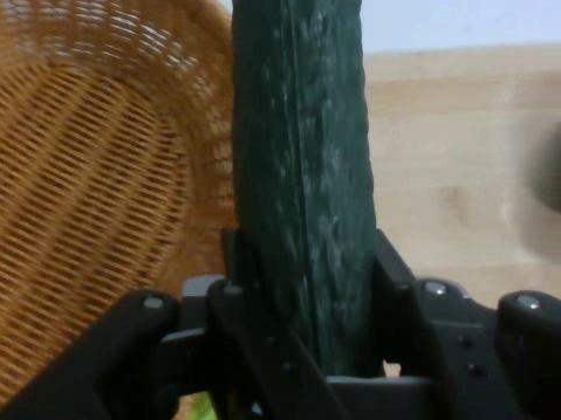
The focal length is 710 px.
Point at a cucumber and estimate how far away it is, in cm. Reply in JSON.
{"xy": [301, 164], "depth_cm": 14.9}
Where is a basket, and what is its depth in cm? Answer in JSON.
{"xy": [20, 94], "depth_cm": 43.5}
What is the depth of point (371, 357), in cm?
14.6
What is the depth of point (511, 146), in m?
0.43
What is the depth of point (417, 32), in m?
0.46
